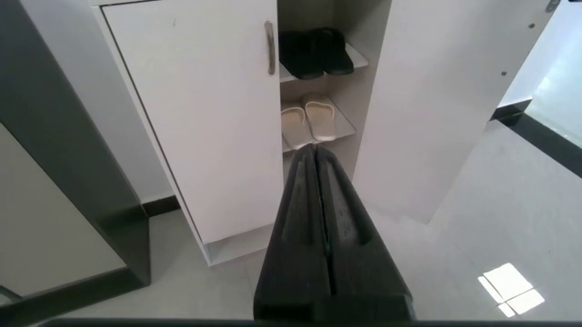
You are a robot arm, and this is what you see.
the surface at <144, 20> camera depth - 40.9cm
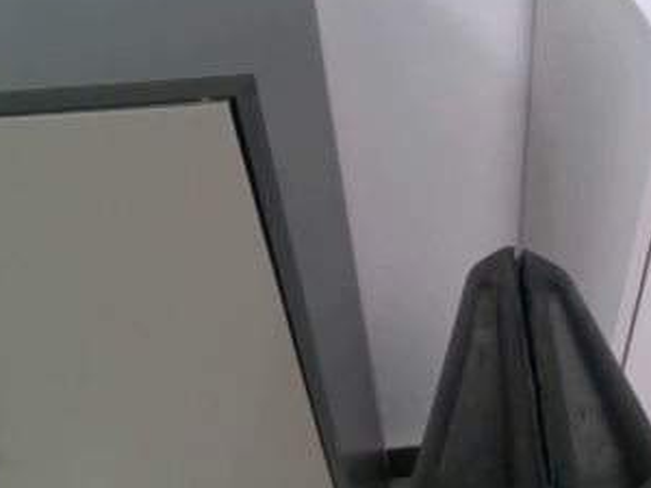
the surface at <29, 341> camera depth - 39.7cm
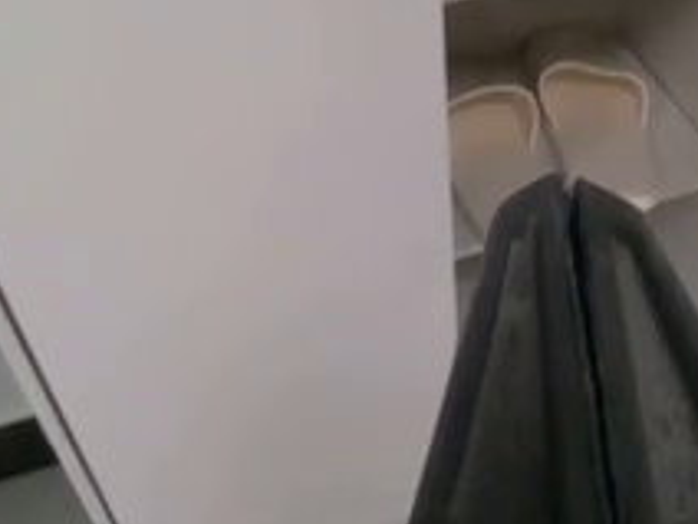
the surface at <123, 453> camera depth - 67.8cm
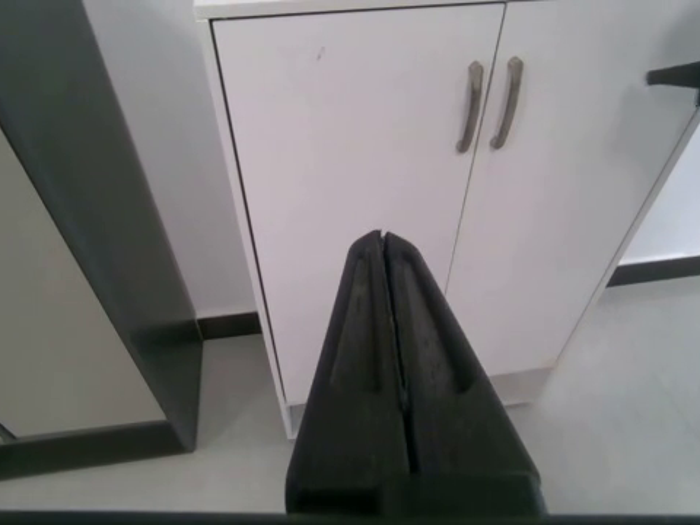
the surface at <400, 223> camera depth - 55.7cm
